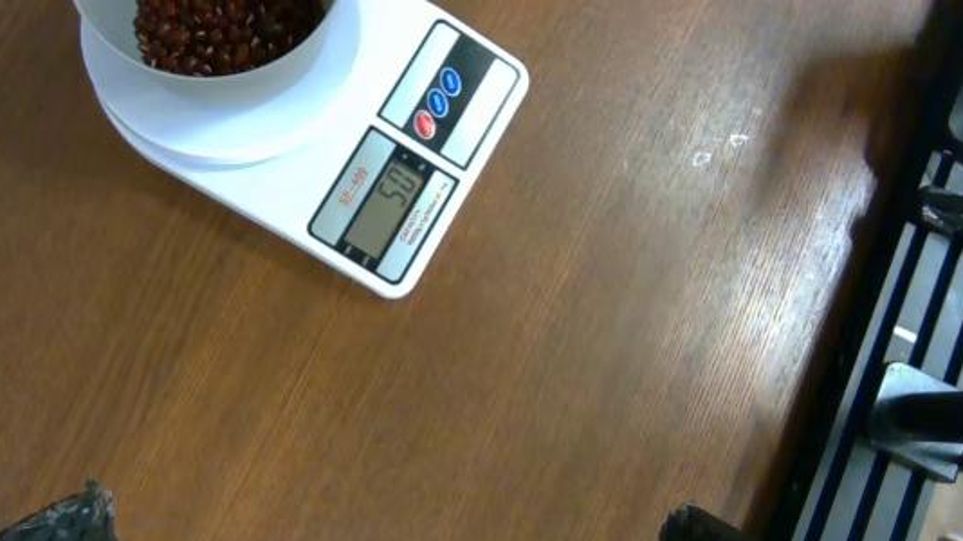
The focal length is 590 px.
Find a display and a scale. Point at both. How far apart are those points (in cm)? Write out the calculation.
Display: pixel (388, 204), depth ≈ 30.7 cm
Scale: pixel (341, 150), depth ≈ 30.5 cm
Gap across the image ≈ 3.7 cm
Depth gap = 30.7 - 30.5 = 0.2 cm
Straight-line distance = sqrt(gap across the image^2 + depth gap^2) = sqrt(3.7^2 + 0.2^2) = 3.7 cm
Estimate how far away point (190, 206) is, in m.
0.32
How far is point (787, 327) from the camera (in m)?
0.33
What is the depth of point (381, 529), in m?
0.30
